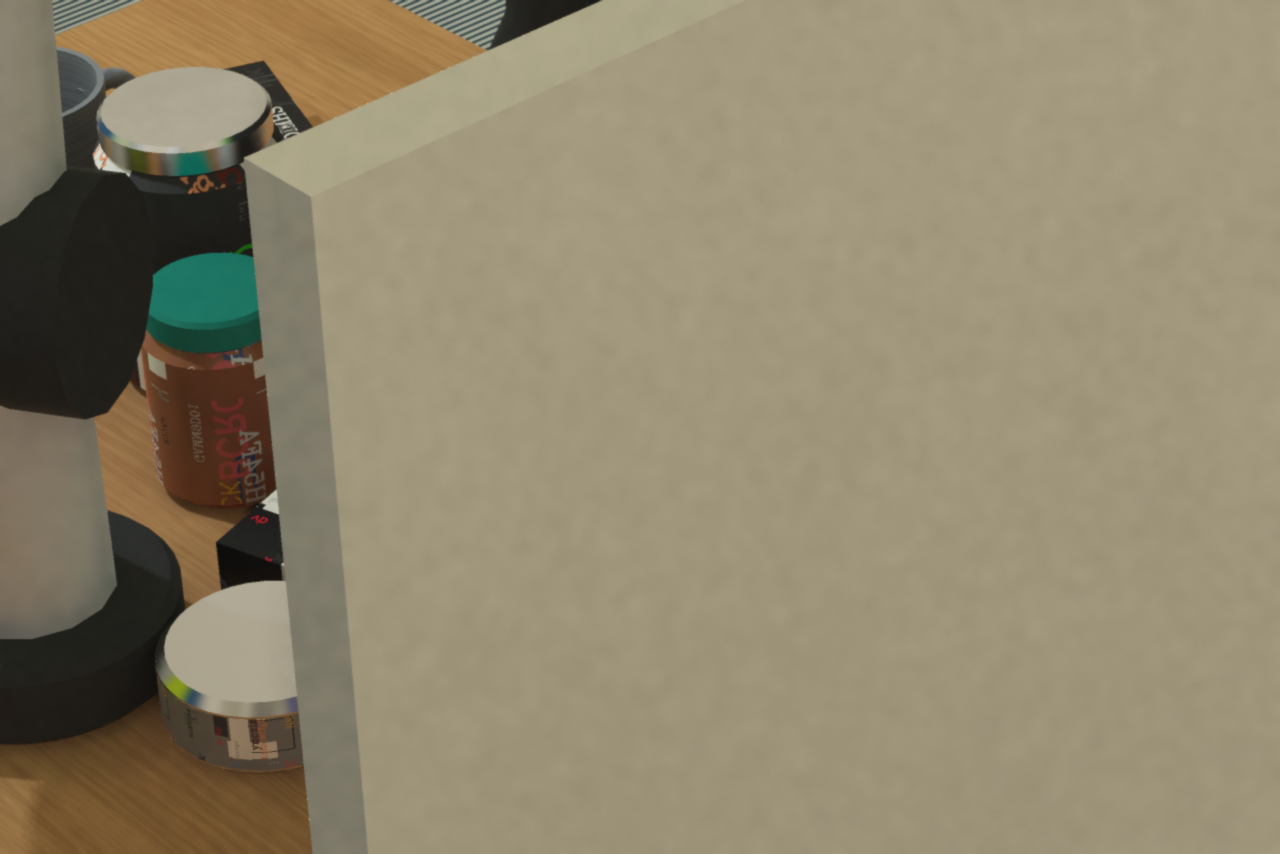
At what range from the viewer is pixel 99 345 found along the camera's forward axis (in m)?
1.270

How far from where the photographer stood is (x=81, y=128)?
1534 mm

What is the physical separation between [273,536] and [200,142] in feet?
0.598

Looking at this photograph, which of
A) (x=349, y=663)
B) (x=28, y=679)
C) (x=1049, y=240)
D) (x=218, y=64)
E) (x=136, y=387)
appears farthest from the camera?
(x=218, y=64)

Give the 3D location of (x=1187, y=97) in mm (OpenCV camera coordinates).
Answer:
(128, -77, 803)

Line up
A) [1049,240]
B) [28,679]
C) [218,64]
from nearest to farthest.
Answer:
[1049,240] → [28,679] → [218,64]

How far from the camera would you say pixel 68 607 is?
52.39 inches

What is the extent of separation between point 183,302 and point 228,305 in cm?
1.9

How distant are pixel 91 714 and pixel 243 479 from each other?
15.5cm

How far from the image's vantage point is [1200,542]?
2.926 ft

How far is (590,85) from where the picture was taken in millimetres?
658

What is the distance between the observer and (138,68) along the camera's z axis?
1.793 meters

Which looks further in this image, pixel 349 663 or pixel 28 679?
pixel 28 679

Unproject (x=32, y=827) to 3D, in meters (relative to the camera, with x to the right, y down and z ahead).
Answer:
(-0.229, 0.151, 1.292)

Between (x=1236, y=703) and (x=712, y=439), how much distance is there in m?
0.268

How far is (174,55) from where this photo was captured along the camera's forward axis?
180.5cm

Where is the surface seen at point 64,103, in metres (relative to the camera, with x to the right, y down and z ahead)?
(-0.267, -0.150, 1.591)

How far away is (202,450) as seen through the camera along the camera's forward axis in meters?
1.438

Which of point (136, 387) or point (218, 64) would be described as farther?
point (218, 64)

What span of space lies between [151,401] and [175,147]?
0.109 m

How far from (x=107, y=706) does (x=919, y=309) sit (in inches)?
25.35

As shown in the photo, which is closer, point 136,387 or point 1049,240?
point 1049,240

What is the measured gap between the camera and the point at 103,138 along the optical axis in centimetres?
147.2
